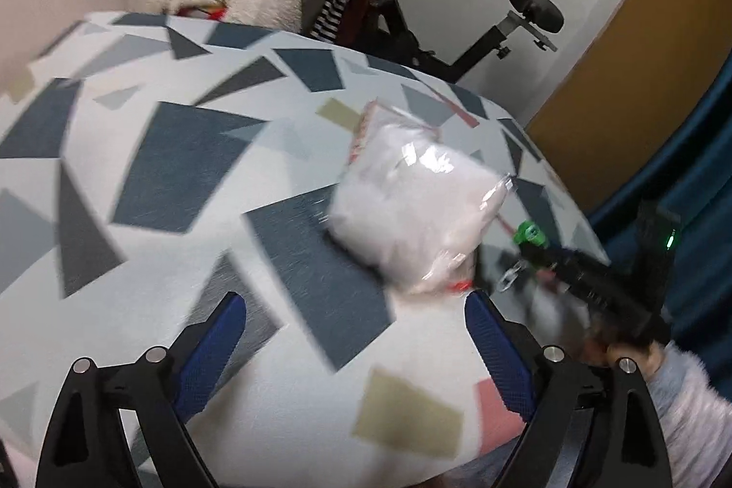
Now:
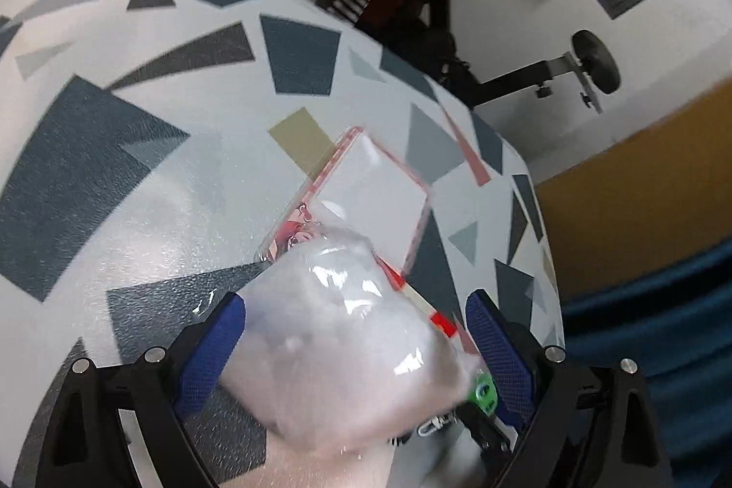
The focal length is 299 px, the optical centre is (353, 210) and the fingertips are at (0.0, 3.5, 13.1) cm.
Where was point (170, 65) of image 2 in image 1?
[231, 86]
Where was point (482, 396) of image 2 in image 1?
[533, 235]
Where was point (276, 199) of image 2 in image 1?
[340, 147]
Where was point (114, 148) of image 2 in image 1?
[217, 135]
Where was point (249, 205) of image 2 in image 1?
[324, 152]
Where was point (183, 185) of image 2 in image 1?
[276, 149]
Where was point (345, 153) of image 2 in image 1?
[371, 116]
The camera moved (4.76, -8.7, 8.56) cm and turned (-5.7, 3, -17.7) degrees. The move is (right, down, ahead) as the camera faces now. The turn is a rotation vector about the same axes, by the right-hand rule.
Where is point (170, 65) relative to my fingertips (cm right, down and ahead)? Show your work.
In image 1: (231, 86)
Lens distortion: too large to triangulate
Estimated depth ≈ 18.4 cm
Right of the camera ≈ -14.5 cm
Down from the camera ≈ -11.6 cm
Offset = (right, down, depth) - fingertips = (-14.5, -11.6, 18.4) - (0.0, 3.5, 13.1) = (-14.5, -15.1, 5.3) cm
If I closed now, would that point be between the fingertips? no
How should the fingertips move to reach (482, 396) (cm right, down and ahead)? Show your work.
In image 1: (533, 235)
Lens distortion: too large to triangulate
Estimated depth ≈ 18.2 cm
Right of the camera ≈ 9.9 cm
Down from the camera ≈ 14.3 cm
Offset = (right, down, depth) - fingertips = (9.9, 14.3, 18.2) - (0.0, 3.5, 13.1) = (9.9, 10.8, 5.1) cm
If I closed now, would that point be between the fingertips? no
